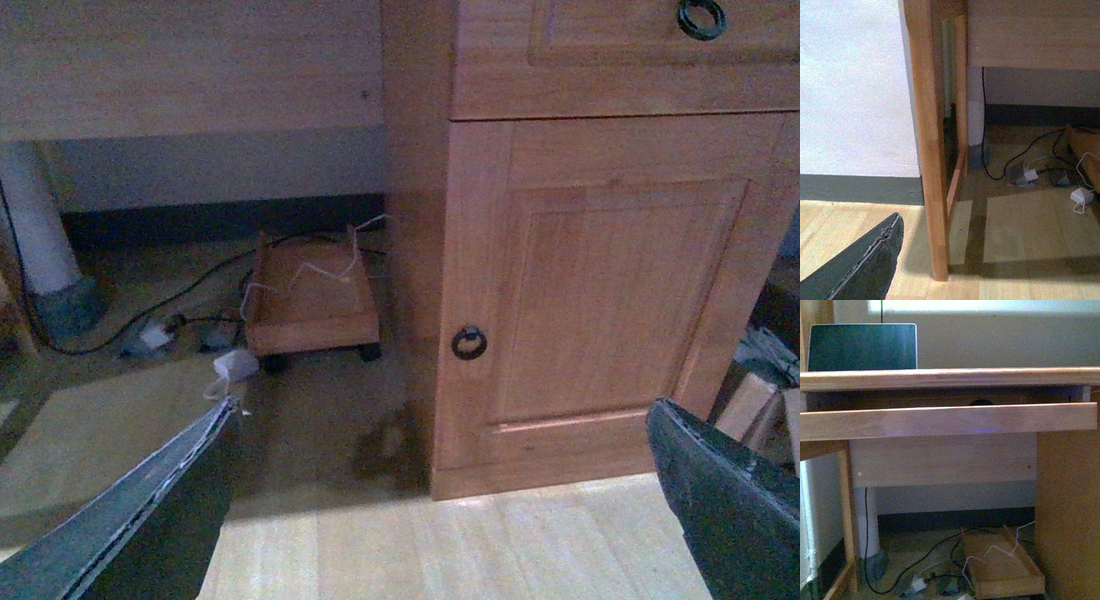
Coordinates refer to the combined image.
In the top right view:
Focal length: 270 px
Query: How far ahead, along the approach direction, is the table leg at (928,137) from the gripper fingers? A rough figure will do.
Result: ~35 cm
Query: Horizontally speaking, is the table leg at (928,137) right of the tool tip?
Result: No
